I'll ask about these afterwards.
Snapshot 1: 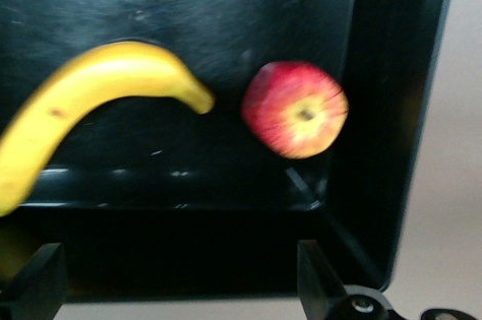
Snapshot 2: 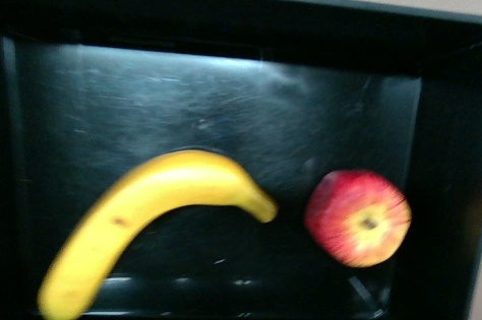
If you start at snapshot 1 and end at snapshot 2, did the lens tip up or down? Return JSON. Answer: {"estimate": "up"}
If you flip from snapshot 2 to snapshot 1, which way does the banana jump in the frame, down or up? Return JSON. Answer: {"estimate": "up"}
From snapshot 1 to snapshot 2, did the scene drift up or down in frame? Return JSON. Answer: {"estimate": "down"}
